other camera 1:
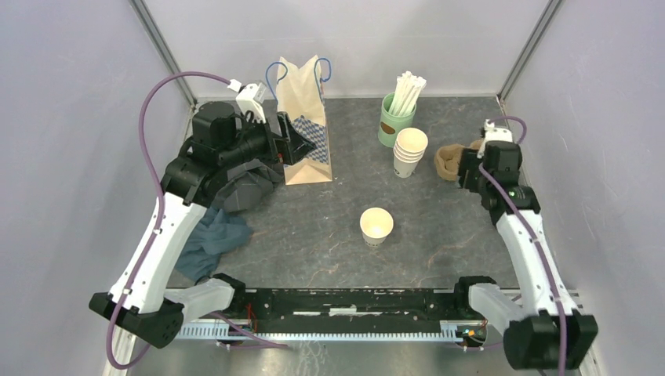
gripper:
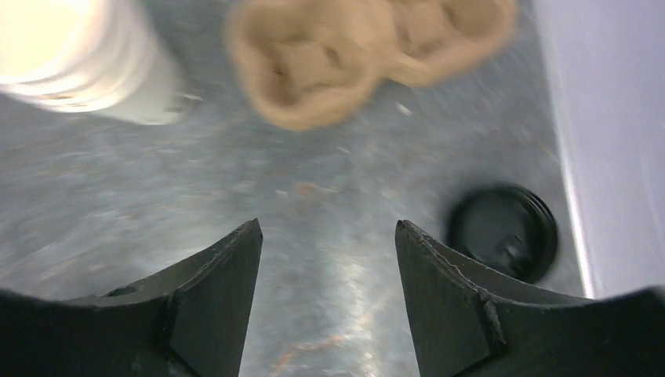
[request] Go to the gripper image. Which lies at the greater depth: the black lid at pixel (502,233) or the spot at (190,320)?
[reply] The black lid at pixel (502,233)
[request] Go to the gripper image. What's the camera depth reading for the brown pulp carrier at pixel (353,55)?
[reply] ~0.266 meters
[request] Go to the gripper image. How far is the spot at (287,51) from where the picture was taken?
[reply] ~0.288 meters
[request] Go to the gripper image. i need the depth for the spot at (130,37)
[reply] ~0.199 meters
